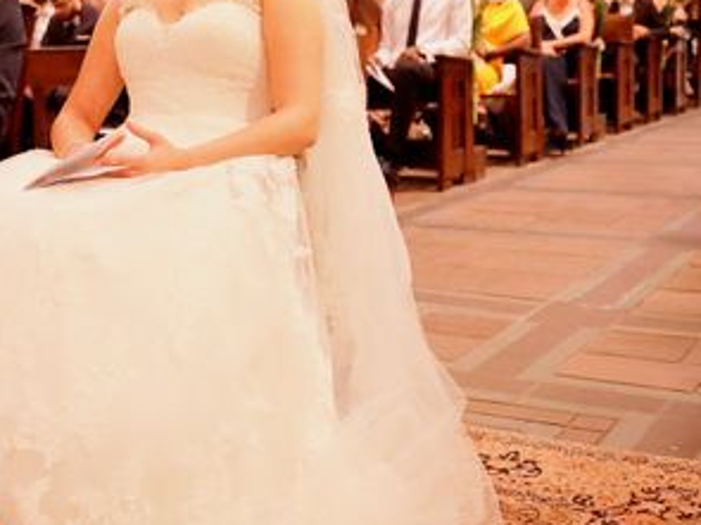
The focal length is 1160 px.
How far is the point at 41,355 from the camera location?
1.89 meters

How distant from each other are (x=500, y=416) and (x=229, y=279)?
4.45 feet

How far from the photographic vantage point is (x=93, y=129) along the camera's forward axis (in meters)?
2.78

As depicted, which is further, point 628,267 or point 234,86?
point 628,267

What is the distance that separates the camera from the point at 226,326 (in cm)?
204

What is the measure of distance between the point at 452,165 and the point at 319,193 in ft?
15.7

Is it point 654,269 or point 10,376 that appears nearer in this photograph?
point 10,376

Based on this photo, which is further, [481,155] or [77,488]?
[481,155]

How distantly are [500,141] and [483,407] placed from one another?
5.36 m

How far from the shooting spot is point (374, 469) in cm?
223

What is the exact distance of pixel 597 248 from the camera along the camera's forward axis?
17.8 feet

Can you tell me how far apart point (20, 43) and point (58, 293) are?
1354 millimetres

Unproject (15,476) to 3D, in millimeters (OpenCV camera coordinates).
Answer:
(-529, 339, 1825)

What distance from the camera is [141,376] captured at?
1918 mm

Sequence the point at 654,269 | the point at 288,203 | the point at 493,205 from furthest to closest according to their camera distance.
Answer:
the point at 493,205 → the point at 654,269 → the point at 288,203

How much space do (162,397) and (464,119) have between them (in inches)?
221

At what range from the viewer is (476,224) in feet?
19.9

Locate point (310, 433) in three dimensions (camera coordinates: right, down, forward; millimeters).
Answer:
(-75, 303, 2110)

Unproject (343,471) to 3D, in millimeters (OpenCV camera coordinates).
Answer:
(-16, 370, 2124)

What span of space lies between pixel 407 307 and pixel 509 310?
187 centimetres

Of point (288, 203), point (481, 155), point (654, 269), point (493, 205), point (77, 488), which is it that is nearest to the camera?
point (77, 488)

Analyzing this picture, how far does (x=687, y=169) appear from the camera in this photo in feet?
25.7

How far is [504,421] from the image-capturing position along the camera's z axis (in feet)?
10.5
